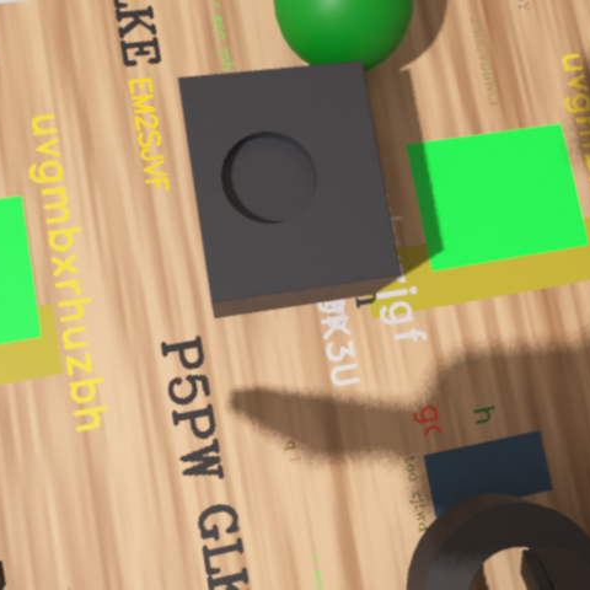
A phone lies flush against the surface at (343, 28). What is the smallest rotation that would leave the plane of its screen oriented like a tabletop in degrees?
50 deg.
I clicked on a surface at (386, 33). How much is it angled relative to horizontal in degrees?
62 deg.
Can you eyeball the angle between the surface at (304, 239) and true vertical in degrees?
90 deg.
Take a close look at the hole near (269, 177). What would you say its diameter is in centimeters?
2.5cm.
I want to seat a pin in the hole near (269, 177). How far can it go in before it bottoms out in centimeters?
0.5cm.
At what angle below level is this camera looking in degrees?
80 deg.
